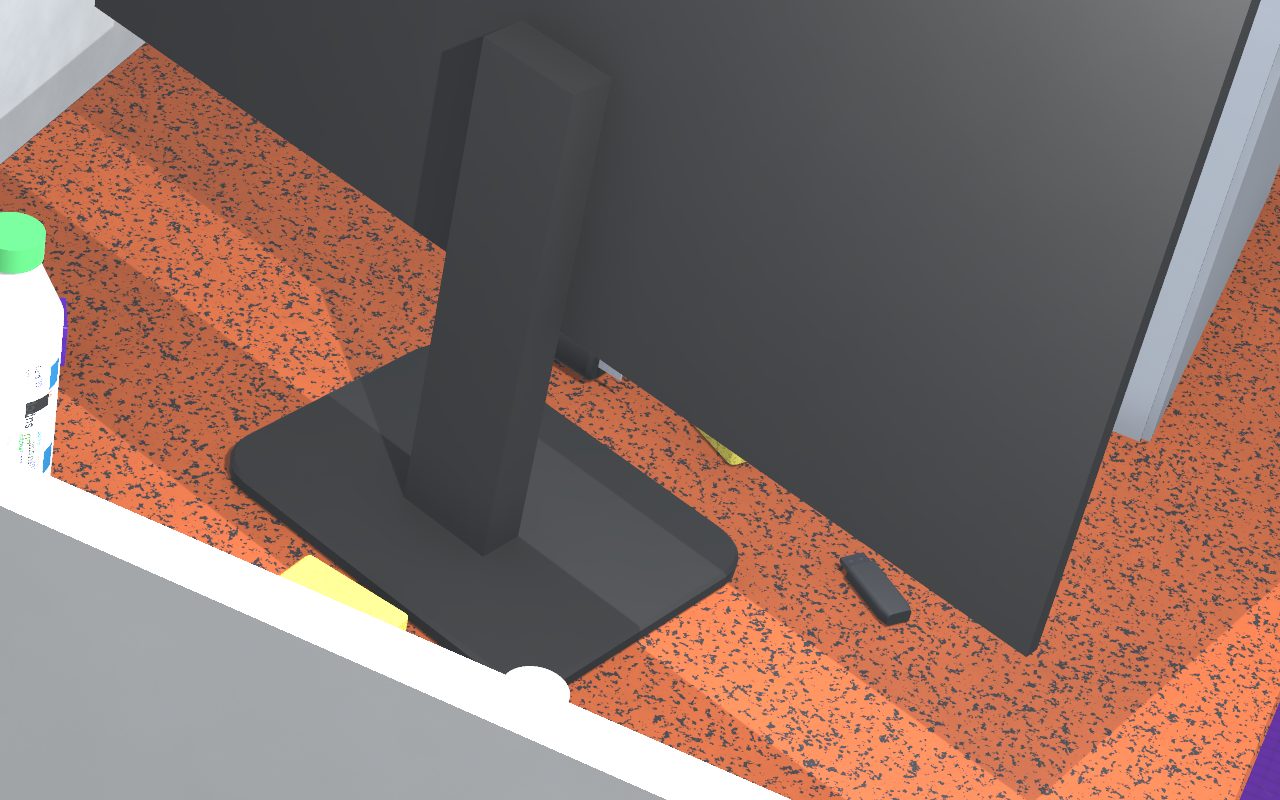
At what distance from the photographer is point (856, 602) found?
1.61 meters

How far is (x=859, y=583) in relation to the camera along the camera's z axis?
5.276ft

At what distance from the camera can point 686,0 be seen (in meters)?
1.38

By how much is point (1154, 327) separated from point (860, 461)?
35.7 cm

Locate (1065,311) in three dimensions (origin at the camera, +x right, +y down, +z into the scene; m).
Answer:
(0.171, -0.036, 1.300)

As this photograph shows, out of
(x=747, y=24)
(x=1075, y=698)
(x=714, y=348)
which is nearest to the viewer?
(x=747, y=24)

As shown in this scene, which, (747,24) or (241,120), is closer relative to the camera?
(747,24)

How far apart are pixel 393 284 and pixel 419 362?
0.08 metres

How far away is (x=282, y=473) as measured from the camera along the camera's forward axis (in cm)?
159.1

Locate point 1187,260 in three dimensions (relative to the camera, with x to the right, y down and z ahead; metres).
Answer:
(0.286, -0.073, 1.684)

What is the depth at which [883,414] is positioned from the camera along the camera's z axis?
1390 mm

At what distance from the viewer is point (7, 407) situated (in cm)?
150.4

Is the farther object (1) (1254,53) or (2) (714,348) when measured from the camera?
(1) (1254,53)

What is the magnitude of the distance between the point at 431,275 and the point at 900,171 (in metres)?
0.48

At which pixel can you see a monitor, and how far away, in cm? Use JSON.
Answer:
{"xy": [736, 267], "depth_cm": 141.6}

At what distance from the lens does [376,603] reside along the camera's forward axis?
1493mm

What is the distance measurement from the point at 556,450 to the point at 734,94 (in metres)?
0.32

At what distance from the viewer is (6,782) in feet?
3.35
